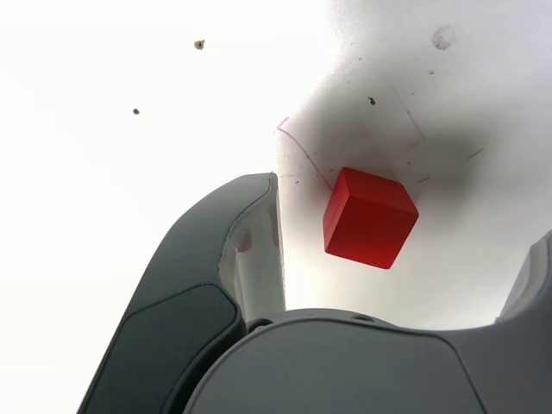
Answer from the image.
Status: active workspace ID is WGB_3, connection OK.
For this image, determine the depth of the spot at pixel (179,74). [inches] Use a full sentence.
=> The z-distance from the camera to the spot at pixel (179,74) is 7.6in.
Is the cube near (369,217) out past 3in from the camera? True or false?
=> True.
Tell me the distance from the viewpoint to the spot at pixel (198,118). [inches] Use a full sentence.
=> The z-distance from the camera to the spot at pixel (198,118) is 8.1in.
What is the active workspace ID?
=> The active workspace ID is WGB_3.
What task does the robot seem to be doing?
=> The gripper seems to be reaching down to pick up a small block.
Could you tell me how far apart the spot at pixel (238,51) and the cube near (369,217) really are in inches? Use a full sentence.
=> distance from the spot at pixel (238,51) to the cube near (369,217) is roughly 4.6in
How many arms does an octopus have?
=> An octopus has eight arms.
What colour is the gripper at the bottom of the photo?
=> Dark grey
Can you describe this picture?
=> A dark grey gripper is positioned around a red cube on a white surface that has a few marks and specks on it.
